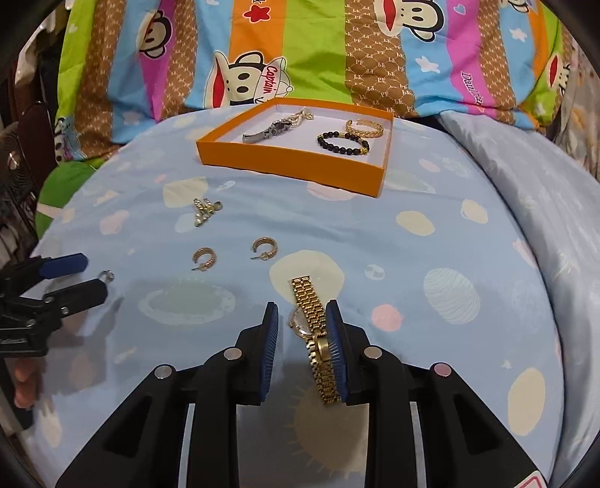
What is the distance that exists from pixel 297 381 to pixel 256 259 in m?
0.086

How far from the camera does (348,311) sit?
13.5 centimetres

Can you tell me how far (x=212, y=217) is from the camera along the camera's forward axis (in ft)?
0.619

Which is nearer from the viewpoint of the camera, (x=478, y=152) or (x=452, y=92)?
(x=478, y=152)

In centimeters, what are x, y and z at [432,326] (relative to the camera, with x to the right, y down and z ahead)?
(8.3, 4.6, 12.4)

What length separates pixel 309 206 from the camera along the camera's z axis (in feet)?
0.633

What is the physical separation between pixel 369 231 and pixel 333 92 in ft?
1.384

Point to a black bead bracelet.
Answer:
(343,145)

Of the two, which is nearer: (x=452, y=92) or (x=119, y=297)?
(x=119, y=297)

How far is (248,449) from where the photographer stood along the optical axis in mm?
85

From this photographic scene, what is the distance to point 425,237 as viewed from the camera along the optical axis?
170 mm

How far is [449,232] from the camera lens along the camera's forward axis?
17.4 centimetres

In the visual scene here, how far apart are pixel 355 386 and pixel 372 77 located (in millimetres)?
558

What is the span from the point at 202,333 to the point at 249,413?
5.5 centimetres

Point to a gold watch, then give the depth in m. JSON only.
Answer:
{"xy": [314, 338], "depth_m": 0.122}

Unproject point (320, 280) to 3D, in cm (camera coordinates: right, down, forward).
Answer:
(1.3, 1.8, 14.9)

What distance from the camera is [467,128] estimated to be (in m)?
0.283

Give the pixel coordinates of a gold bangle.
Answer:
(365, 128)

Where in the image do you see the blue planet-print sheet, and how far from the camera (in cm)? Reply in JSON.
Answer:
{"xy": [431, 244], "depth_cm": 16.5}

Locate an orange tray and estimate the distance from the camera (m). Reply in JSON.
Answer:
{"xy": [293, 165], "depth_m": 0.208}

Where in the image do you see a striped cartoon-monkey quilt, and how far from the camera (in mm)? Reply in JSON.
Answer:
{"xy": [319, 56], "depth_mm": 381}

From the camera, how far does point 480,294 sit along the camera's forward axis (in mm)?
134

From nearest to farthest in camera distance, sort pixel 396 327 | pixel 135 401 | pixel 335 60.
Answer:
pixel 135 401 < pixel 396 327 < pixel 335 60
